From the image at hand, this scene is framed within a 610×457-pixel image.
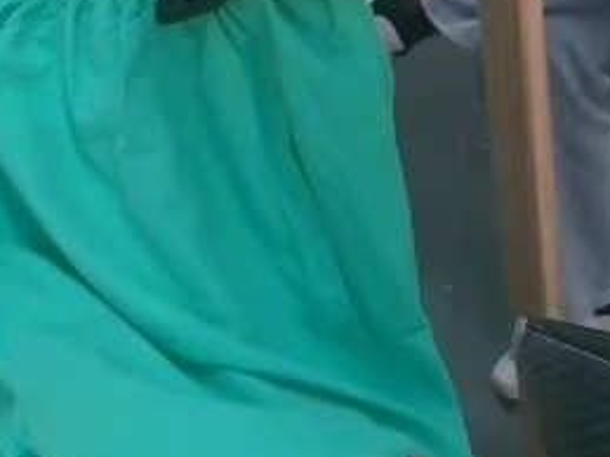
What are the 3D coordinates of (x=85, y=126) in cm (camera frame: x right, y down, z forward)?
(-9.8, -4.6, 41.4)

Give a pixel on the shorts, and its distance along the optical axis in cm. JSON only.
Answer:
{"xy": [107, 241], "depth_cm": 42.0}

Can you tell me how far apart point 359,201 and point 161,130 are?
95 millimetres

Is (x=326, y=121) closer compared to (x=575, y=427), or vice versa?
(x=575, y=427)

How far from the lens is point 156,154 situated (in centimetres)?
42.4

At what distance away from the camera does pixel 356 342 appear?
1.484 feet

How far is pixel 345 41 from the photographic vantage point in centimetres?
41.0

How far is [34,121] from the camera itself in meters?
0.407

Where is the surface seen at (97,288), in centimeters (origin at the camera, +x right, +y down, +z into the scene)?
(-9.4, 2.8, 41.7)

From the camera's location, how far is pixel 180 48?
41.8 centimetres

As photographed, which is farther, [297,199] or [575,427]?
[297,199]

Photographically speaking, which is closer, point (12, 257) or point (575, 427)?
point (575, 427)

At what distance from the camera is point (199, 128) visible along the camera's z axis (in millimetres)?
427

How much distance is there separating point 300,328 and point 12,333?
135 millimetres

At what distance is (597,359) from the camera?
0.312ft

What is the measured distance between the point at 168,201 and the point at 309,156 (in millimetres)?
67

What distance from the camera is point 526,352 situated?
11.2cm

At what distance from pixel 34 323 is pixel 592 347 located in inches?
13.44
